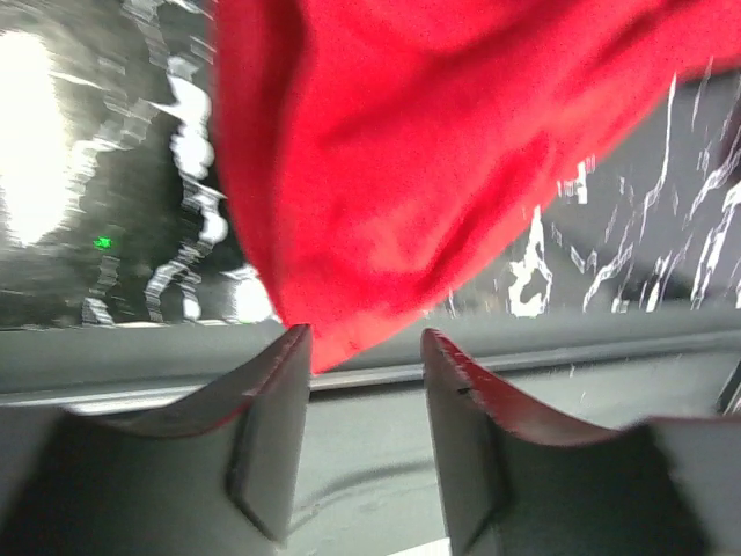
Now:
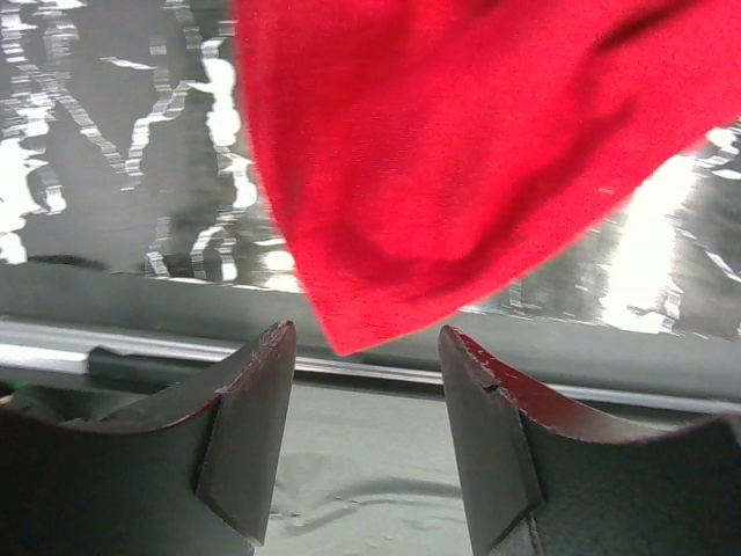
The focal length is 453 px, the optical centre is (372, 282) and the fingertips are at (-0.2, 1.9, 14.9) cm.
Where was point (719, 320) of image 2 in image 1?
[574, 299]
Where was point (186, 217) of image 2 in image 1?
[140, 254]
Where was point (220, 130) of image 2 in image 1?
[187, 157]
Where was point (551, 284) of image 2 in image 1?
[474, 287]
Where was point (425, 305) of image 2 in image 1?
[396, 317]
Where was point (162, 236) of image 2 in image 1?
[107, 278]
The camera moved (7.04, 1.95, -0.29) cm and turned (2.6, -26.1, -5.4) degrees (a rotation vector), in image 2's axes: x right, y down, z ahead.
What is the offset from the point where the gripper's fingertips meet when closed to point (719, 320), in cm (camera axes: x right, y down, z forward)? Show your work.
Same point in image 1: (574, 299)
Lens distortion: small
Corrected for the turn = (574, 299) rotated by (-2.6, 26.1, 5.4) degrees = (911, 371)
Shift in x = 911 - 719 = 192 px
Pixels from centre = 911 - 372 = 539 px
Depth = (focal length * move right - pixels from centre * move ahead) / shift = (453 * 7.04 - 539 * (-0.29)) / 192 = (3189.12 - (-156.31)) / 192 = 3345.43 / 192 = 17.4 cm
Right of the camera ~ 13.5 cm
Down from the camera ~ 1.5 cm
Offset = (right, down, depth) - fingertips = (13.5, 1.5, 17.4) - (-0.2, 1.9, 14.9) = (13.7, -0.4, 2.5) cm
Would the fingertips close on that exact spot? no
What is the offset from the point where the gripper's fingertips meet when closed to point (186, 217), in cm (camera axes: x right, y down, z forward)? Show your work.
Same point in image 1: (140, 254)
Lens distortion: small
Corrected for the turn = (140, 254) rotated by (-2.6, 26.1, 5.4) degrees = (366, 267)
Shift in x = 366 - 186 = 180 px
Pixels from centre = 366 - 372 = -6 px
Depth = (focal length * move right - pixels from centre * move ahead) / shift = (453 * 7.04 - (-6) * (-0.29)) / 180 = (3189.12 - 1.74) / 180 = 3187.38 / 180 = 17.7 cm
Right of the camera = (x - centre x) * depth / focal length = (186 - 372) * 17.7 / 453 = -7.3 cm
Down from the camera = (y - centre y) * depth / focal length = (217 - 282) * 17.7 / 453 = -2.5 cm
Offset = (right, down, depth) - fingertips = (-7.3, -2.5, 17.7) - (-0.2, 1.9, 14.9) = (-7.1, -4.4, 2.8) cm
Would the fingertips close on that exact spot? no
